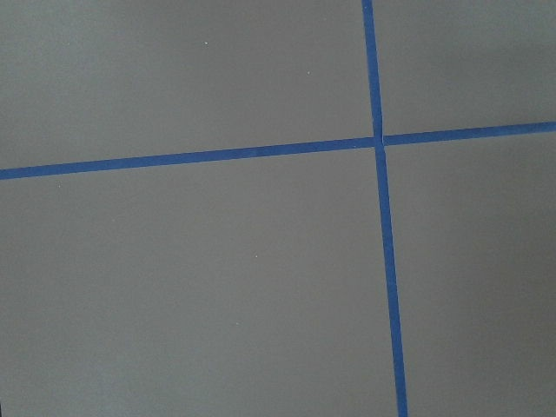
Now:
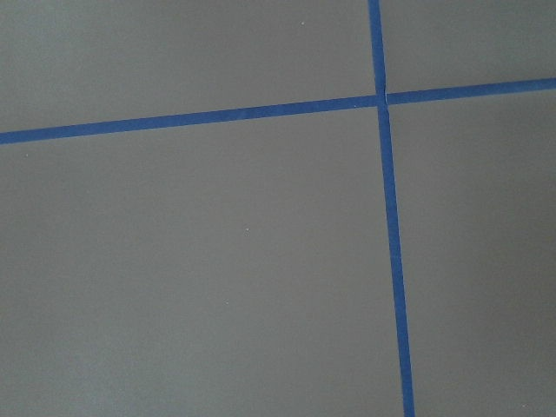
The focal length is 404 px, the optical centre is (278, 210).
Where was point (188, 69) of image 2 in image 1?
[206, 112]
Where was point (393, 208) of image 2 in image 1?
[388, 238]
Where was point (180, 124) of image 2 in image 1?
[197, 161]
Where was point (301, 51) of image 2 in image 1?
[306, 97]
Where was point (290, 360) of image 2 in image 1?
[294, 377]
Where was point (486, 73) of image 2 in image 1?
[473, 118]
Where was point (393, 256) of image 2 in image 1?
[389, 282]
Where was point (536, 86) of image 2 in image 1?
[518, 130]
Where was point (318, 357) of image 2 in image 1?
[319, 375]
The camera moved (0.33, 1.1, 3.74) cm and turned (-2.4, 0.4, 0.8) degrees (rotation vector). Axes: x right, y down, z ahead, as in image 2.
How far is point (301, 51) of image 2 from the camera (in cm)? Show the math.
Same point in image 1: (306, 97)
Lens distortion: small
Corrected for the turn = (306, 97) rotated by (2.4, -0.4, -0.8) degrees = (302, 78)
Disparity in y = 78 - 51 = 27 px
Pixels from centre = 78 - 210 = -132 px
Depth = (focal length * move down - pixels from centre * move ahead) / disparity = (404 * 1.1 - (-132) * 3.74) / 27 = (444.4 - (-493.68)) / 27 = 938.08 / 27 = 34.7 cm
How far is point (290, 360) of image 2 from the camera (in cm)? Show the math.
Same point in image 1: (294, 377)
Lens distortion: small
Corrected for the turn = (294, 377) rotated by (2.4, -0.4, -0.8) degrees = (293, 357)
Disparity in x = 293 - 290 = 3 px, too small to triangulate
Estimated depth: about 36.1 cm
